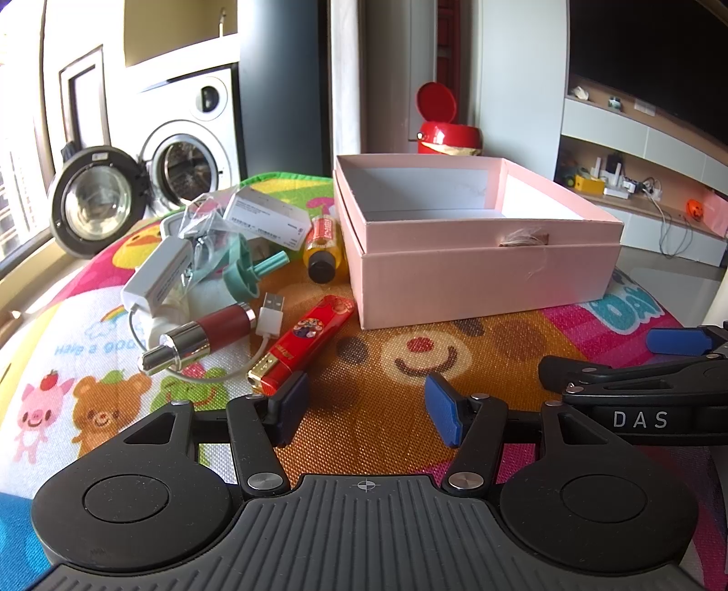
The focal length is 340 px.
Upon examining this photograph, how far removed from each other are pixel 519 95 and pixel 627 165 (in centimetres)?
102.8

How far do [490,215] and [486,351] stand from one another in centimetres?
23.1

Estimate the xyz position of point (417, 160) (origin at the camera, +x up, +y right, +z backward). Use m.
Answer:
(0.150, 0.056, -0.348)

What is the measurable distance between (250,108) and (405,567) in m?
1.36

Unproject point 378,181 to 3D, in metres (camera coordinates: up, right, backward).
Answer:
(0.126, 0.014, -0.354)

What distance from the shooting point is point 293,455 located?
137 mm

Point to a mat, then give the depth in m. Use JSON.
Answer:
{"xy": [386, 364], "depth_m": 0.185}

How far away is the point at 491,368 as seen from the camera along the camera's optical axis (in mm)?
180

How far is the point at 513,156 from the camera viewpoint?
1.48 meters

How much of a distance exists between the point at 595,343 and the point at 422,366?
0.13 m

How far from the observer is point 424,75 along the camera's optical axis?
1.21 meters

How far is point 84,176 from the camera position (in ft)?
3.34

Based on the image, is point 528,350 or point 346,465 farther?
point 528,350

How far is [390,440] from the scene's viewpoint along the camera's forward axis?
0.14 metres

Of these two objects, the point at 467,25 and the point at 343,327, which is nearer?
the point at 343,327

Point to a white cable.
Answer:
(269, 318)

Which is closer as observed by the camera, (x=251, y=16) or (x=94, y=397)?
(x=94, y=397)

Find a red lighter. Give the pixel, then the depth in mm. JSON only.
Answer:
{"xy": [302, 343], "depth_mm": 183}

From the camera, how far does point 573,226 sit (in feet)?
0.63

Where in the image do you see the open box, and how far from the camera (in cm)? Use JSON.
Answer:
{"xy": [478, 272], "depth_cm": 19.9}

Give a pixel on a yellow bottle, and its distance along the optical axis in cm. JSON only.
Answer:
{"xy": [324, 247], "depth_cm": 25.1}

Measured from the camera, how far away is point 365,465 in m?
0.13
